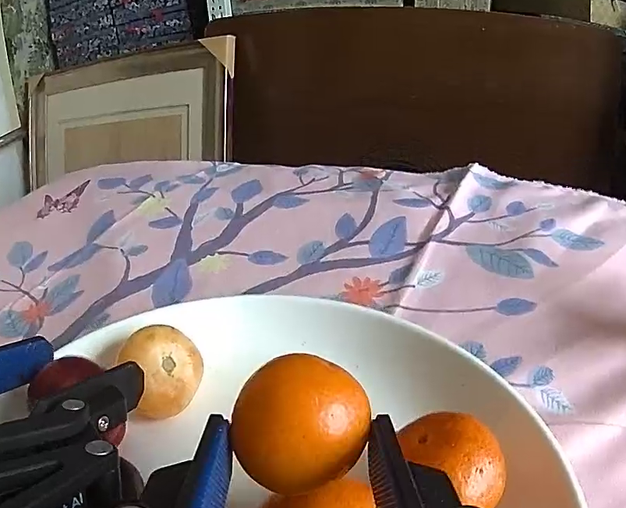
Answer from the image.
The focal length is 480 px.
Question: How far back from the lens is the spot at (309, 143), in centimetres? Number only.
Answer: 103.8

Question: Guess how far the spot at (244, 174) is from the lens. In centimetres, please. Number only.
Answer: 46.2

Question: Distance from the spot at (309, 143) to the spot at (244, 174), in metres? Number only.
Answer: 0.603

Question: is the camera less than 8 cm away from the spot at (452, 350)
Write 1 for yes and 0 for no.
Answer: 0

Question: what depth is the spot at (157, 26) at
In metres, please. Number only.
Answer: 1.123

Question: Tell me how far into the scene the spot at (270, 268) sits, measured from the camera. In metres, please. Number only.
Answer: 0.326

